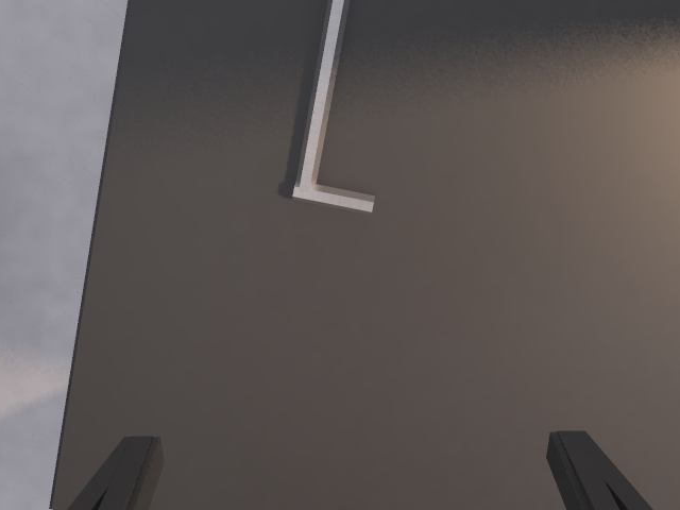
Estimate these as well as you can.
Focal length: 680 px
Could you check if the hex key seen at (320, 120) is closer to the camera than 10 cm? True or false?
false
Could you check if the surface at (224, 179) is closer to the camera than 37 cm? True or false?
true
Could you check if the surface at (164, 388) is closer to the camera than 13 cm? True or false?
false
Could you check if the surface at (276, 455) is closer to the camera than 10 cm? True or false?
false
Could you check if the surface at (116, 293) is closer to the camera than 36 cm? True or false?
true
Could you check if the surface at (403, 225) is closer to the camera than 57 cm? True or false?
true
